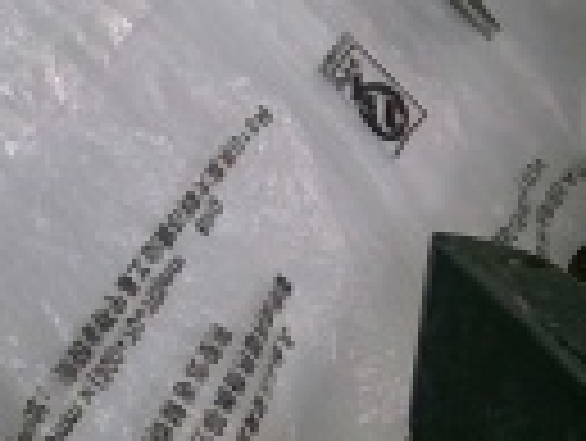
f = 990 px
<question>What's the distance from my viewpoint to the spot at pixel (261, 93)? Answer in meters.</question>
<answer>0.169 m</answer>
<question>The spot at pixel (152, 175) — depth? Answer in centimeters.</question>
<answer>14.9 cm</answer>
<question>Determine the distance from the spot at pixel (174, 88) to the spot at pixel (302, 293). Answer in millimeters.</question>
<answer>38 mm</answer>
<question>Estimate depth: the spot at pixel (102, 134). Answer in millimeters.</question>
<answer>145 mm</answer>
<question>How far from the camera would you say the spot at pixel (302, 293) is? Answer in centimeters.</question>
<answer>15.8 cm</answer>
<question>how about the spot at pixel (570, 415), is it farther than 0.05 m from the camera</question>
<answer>yes</answer>
